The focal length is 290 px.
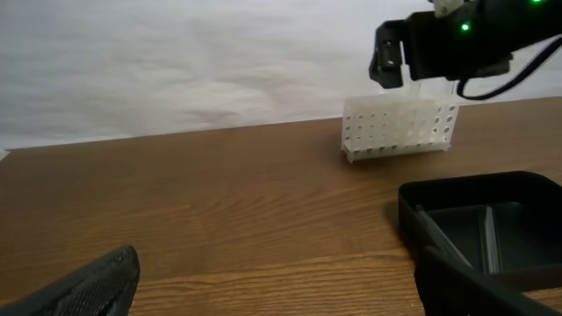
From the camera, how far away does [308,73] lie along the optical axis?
0.591 m

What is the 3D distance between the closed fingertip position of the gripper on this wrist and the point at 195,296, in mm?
222

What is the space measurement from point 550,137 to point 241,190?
0.557 m

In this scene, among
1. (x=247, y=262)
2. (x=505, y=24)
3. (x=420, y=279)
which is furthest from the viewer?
(x=247, y=262)

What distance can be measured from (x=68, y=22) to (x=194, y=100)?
0.248 metres

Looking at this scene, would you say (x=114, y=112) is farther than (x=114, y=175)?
Yes

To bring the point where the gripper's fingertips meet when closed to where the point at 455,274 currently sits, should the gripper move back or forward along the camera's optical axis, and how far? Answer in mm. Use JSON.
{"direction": "back", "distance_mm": 20}

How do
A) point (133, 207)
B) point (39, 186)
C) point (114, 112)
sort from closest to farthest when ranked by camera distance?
point (133, 207) < point (39, 186) < point (114, 112)

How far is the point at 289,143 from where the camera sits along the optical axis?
1.795 feet

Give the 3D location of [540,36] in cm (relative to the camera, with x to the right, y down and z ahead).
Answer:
(19.5, -9.0, 20.9)

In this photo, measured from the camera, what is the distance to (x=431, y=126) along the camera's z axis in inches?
18.17

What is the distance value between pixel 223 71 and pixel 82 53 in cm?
26.0

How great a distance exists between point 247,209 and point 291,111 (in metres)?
0.307

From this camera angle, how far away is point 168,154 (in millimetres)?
536

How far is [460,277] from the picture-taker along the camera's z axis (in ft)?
0.246

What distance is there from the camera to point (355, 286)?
27.6 cm

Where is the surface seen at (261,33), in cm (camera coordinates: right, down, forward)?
(-2.8, -23.9, 54.1)

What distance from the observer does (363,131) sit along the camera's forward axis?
17.79 inches

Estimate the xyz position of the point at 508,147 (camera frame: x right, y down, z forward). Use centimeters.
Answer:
(40.0, -1.9, 48.4)

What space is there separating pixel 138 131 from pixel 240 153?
0.822ft

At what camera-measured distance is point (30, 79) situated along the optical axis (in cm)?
53.5

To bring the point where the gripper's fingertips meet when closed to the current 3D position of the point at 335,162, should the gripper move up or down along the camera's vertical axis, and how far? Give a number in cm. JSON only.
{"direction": "up", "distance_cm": 2.9}

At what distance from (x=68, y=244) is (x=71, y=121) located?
1.113 ft

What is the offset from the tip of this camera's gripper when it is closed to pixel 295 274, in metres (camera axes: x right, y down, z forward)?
(0.020, 0.084, 0.197)

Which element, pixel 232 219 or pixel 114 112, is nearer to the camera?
pixel 232 219

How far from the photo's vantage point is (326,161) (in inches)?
19.07

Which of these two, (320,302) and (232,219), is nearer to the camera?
(320,302)
